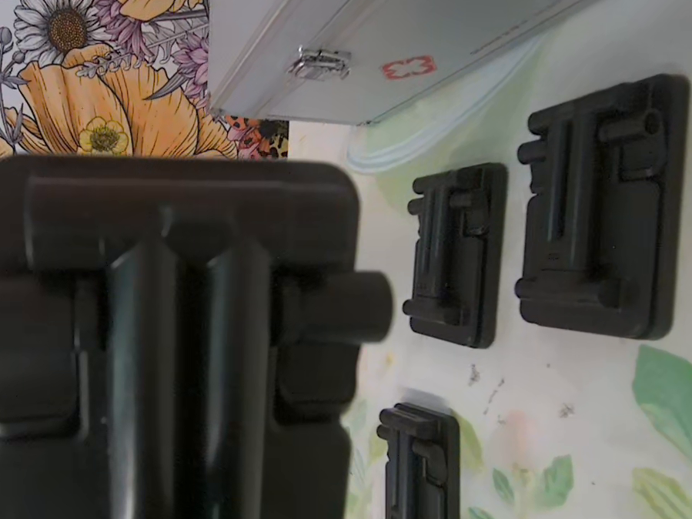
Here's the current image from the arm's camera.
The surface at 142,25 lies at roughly 67.6 centimeters from the camera.
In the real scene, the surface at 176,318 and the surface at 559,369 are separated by 30.6 centimeters, point to point.
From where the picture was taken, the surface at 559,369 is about 34.5 centimeters away.
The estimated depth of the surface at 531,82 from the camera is 37.3 centimeters.
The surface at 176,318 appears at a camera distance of 7.8 centimeters.
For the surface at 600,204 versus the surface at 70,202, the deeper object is the surface at 600,204.
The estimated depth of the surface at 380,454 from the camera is 49.5 centimeters.
